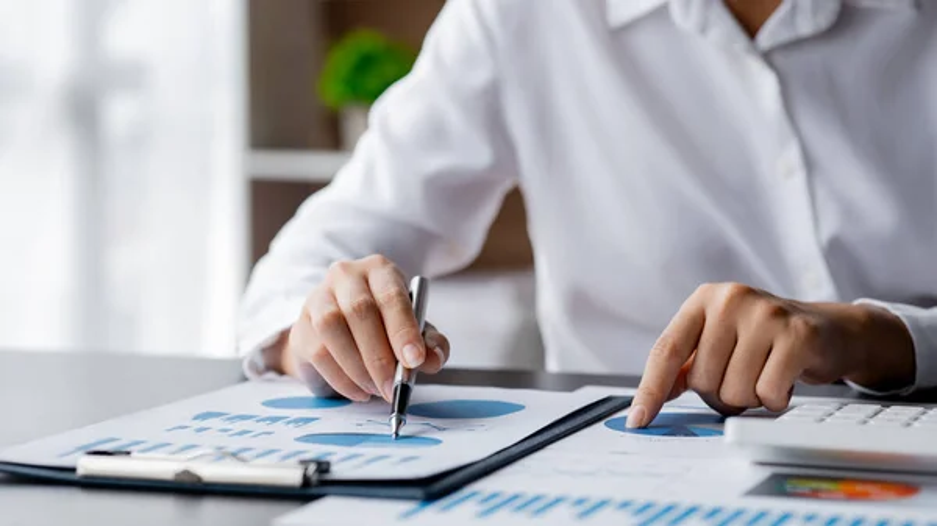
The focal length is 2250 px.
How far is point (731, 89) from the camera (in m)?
1.93
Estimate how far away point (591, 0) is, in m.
1.98
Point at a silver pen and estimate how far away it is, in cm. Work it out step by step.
Position in the image: (403, 372)
Opposite edges: (394, 439), (422, 277)
Apparent span = √((422 - 394)² + (439 - 277)²) = 164 px
Actual span ≈ 10.5 cm
Depth = focal length · actual span / apparent span = 2250 · 10.5 / 164 = 144.1 cm
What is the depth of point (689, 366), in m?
1.45
